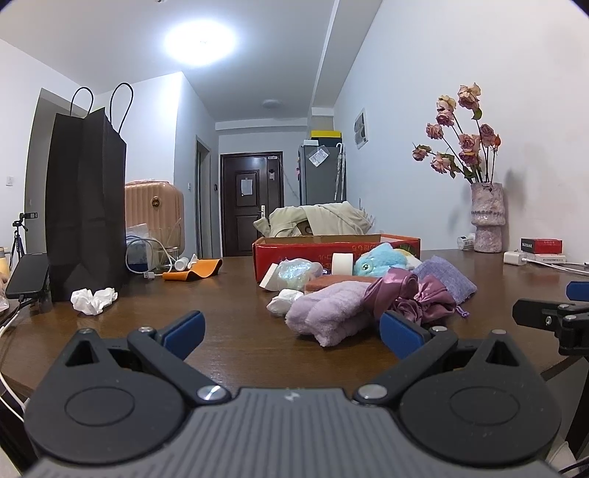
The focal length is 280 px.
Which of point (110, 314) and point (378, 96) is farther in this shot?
point (378, 96)

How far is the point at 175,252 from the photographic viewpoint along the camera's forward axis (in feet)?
2.25

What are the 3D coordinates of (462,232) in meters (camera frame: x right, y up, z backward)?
(0.750, 0.057, -1.058)

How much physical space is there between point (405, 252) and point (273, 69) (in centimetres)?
324.0

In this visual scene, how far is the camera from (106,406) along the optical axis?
0.04 meters

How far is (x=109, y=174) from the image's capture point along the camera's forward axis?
1.343 feet

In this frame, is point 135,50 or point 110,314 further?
point 135,50

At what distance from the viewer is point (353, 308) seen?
9.40 inches

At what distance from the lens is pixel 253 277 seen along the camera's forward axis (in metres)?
0.55

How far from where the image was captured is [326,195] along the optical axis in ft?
10.92

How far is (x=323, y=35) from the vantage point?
2135mm

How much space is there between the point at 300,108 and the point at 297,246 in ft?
13.84

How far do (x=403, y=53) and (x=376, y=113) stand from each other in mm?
680

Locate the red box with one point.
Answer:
[331,246]

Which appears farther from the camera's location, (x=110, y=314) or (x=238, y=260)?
(x=238, y=260)

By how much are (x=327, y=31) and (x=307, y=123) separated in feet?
7.45

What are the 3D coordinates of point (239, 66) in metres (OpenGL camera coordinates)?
(-0.637, 2.113, -2.692)

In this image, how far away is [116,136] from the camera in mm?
456
